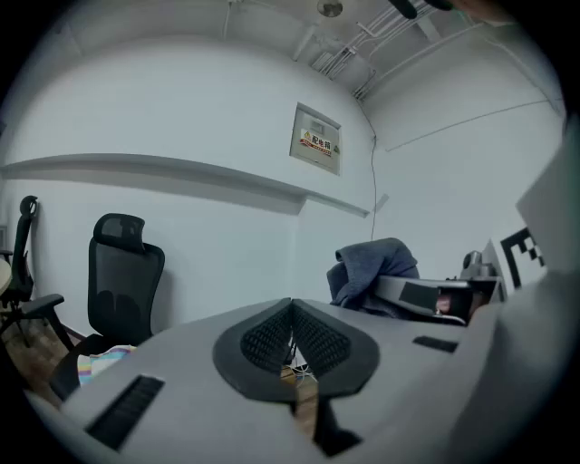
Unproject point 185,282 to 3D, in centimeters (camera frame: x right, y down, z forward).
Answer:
(-64.8, 31.8, 70.2)

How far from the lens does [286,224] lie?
98.4 cm

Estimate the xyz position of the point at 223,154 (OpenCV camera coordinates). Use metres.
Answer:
(-0.366, -0.426, 0.657)

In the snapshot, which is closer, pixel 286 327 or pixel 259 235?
pixel 286 327

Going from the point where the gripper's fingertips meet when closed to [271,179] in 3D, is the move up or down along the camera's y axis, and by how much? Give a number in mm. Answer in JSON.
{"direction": "up", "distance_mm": 361}

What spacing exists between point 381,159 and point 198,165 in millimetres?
1597

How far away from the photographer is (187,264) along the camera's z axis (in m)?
0.713

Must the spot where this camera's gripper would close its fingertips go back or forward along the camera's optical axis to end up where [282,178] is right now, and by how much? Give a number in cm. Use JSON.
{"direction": "forward", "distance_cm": 68.7}

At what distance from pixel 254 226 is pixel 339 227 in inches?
25.67

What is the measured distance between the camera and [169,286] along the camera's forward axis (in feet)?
2.160

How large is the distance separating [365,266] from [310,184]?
0.835 m

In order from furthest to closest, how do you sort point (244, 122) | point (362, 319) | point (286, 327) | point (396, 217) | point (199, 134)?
point (396, 217)
point (244, 122)
point (199, 134)
point (286, 327)
point (362, 319)

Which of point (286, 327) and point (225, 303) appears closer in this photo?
point (286, 327)

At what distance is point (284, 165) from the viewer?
804mm

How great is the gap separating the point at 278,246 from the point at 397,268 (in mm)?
856

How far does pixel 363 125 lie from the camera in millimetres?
1228

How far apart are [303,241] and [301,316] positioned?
2.812ft

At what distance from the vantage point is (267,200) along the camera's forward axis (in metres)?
0.928

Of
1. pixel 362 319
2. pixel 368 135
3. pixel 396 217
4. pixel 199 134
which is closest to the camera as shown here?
pixel 362 319

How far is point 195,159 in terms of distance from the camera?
59.4cm

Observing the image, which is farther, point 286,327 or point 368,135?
point 368,135

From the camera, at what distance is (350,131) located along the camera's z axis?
1.109 metres

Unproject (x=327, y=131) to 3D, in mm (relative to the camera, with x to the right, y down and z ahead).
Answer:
(339, -891, 1045)

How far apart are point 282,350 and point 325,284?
998mm

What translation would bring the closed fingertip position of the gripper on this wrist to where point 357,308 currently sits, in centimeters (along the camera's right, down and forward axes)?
(6.9, 3.5, 2.5)

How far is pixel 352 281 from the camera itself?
11.7 centimetres

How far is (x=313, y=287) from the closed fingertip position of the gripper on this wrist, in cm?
93.0
